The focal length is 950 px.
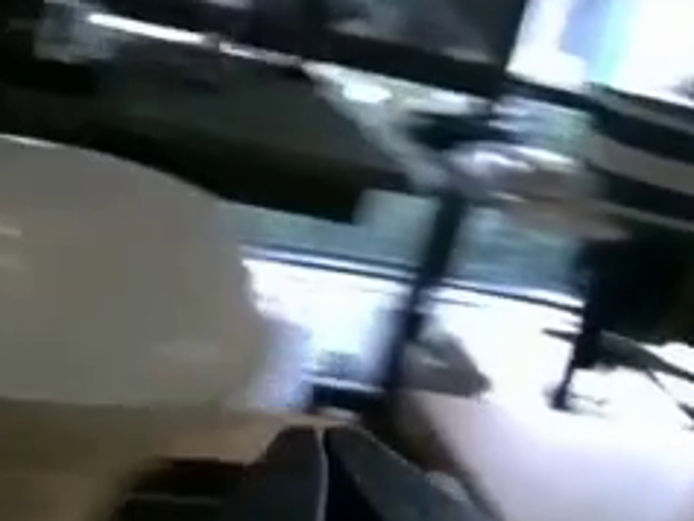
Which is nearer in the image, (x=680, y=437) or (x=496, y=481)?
(x=496, y=481)

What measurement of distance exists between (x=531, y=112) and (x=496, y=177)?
1.541m

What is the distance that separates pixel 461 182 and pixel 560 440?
47.31 inches

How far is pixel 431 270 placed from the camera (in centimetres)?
247.1

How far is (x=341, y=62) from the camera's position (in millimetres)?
3373

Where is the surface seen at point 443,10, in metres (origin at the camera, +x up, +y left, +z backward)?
(0.855, -0.317, -3.350)

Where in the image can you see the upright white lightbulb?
(1, 329)

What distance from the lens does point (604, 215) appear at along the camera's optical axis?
2.091m

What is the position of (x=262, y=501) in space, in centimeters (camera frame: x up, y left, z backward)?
(-2.1, 0.8, -8.2)

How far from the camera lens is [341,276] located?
3.147 metres

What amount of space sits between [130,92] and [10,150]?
69.1 cm

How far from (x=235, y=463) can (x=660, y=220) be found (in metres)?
1.669

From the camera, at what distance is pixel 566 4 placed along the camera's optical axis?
137.50 inches

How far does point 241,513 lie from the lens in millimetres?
79

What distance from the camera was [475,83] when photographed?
347.5cm

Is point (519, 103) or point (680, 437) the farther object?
point (519, 103)

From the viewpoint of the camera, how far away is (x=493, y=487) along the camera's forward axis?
2.681 ft
